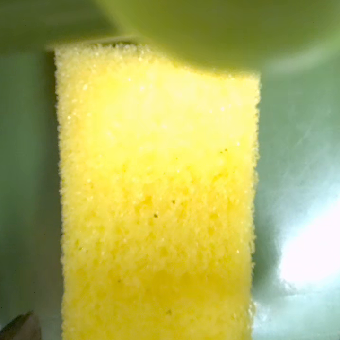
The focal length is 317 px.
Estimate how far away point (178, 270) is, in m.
0.101
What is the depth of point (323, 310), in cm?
12.8
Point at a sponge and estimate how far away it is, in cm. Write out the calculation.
Pixel: (155, 221)
Endpoints: (62, 222), (253, 226)
Size in the image = √((253 - 62)² + (226 - 222)²) = 191 px
Actual size ≈ 6.2 cm
Distance from the camera = focal length · actual size / size in the image = 317 · 6.2 / 191 = 10.3 cm
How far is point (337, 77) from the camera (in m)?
0.127
